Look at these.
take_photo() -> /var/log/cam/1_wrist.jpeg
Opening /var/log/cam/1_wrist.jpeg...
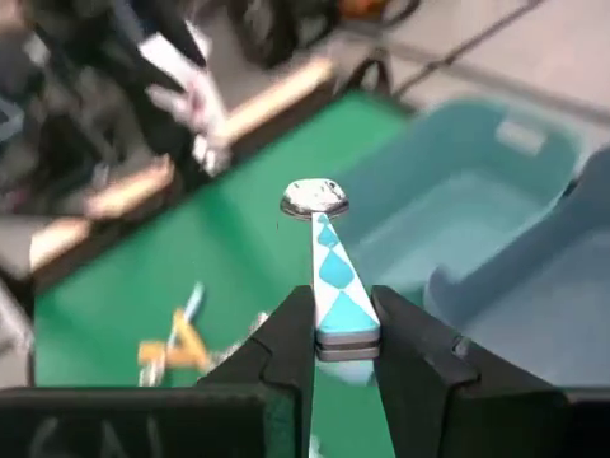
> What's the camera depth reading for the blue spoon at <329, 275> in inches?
Maybe 4.3 inches.
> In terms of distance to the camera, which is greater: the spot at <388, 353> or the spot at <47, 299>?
Probably the spot at <47, 299>.
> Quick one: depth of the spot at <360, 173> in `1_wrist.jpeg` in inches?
Maybe 20.0 inches.
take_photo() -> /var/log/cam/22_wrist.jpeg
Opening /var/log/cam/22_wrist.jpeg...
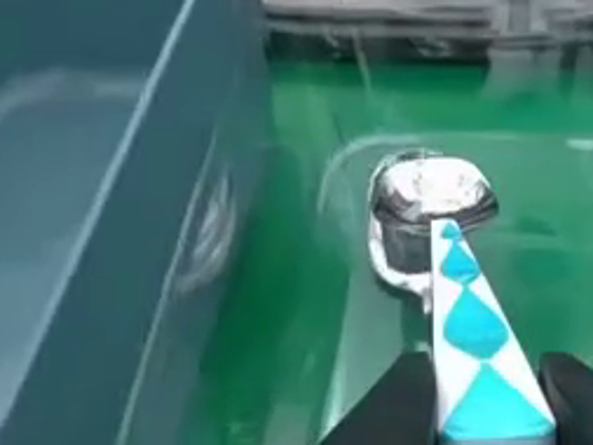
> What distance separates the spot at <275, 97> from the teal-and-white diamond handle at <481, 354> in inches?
About 10.6 inches, straight-line.
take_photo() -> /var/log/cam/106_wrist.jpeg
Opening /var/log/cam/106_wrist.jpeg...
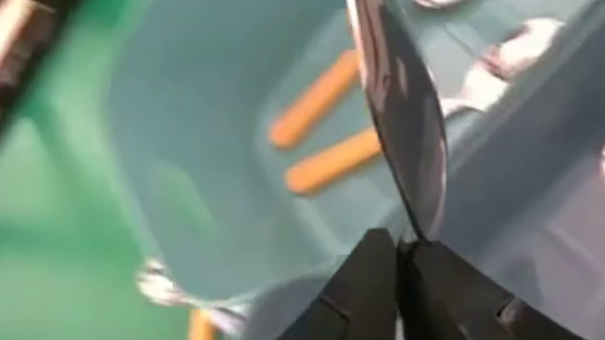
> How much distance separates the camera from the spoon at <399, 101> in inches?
Approximately 3.7 inches.
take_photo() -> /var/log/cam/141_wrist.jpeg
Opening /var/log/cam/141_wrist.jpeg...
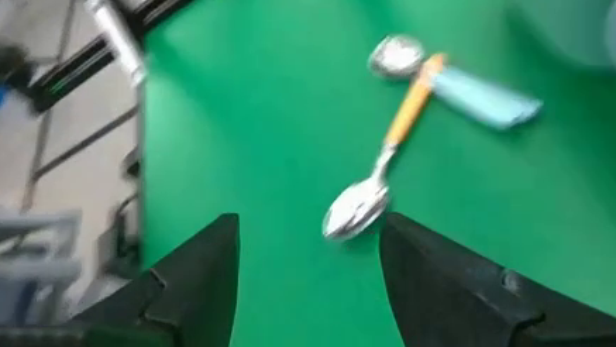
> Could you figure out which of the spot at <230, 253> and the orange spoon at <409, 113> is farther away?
The orange spoon at <409, 113> is more distant.
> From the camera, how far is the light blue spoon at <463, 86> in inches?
Estimated at 15.1 inches.
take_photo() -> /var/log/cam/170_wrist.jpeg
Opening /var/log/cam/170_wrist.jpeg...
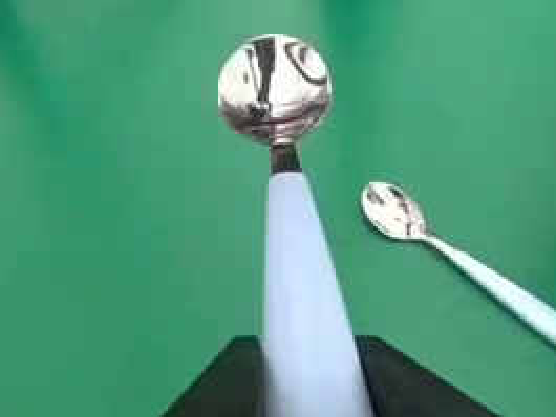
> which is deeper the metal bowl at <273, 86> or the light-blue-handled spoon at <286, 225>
The metal bowl is farther.
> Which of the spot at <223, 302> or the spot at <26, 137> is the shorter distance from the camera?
The spot at <223, 302> is nearer the lens.
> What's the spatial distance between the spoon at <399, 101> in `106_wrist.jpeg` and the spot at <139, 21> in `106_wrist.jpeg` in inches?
That's roughly 10.1 inches.
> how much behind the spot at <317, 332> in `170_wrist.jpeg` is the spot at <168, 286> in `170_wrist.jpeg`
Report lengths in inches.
Estimated 12.7 inches.
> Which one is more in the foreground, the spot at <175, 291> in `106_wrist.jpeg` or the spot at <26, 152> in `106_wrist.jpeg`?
Pretty sure it's the spot at <175, 291> in `106_wrist.jpeg`.
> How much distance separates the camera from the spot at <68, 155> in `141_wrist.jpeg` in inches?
Roughly 96.6 inches from the viewpoint.
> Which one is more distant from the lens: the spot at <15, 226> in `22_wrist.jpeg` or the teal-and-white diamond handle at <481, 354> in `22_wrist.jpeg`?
My answer is the spot at <15, 226> in `22_wrist.jpeg`.
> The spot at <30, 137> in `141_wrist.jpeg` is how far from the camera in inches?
Close to 110.8 inches.
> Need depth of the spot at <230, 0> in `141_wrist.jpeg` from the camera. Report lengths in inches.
The depth is 25.6 inches.
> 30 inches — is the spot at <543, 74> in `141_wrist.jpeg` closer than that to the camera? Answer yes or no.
Yes
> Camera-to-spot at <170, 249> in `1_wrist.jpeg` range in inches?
About 27.0 inches from the camera.
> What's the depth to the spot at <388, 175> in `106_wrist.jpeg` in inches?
It's roughly 12.6 inches from the lens.
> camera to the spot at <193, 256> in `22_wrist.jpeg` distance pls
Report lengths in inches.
9.7 inches, roughly.
